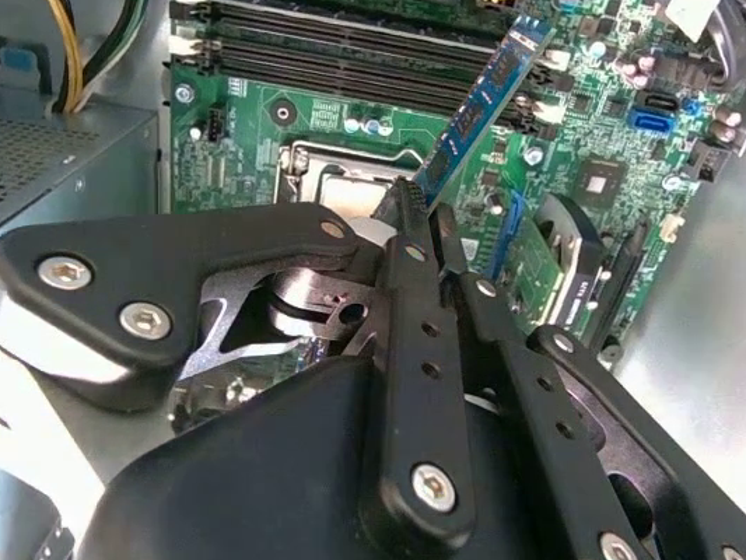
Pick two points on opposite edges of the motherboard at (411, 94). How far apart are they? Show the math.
Real span: about 24.1 cm
Endpoints: (171, 11), (694, 192)
Span in the image = sqrt((694 - 171)^2 + (192 - 11)^2) = 553 px
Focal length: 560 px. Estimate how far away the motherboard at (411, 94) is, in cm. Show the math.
Depth = focal length * real span / span in the image = 560 * 24.1 / 553 = 24.4 cm
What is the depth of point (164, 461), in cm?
6.2
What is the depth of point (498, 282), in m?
0.26
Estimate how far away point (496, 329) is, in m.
0.12
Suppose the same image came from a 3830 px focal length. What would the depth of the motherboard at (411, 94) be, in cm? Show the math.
Depth = focal length * real span / span in the image = 3830 * 24.1 / 553 = 166.9 cm
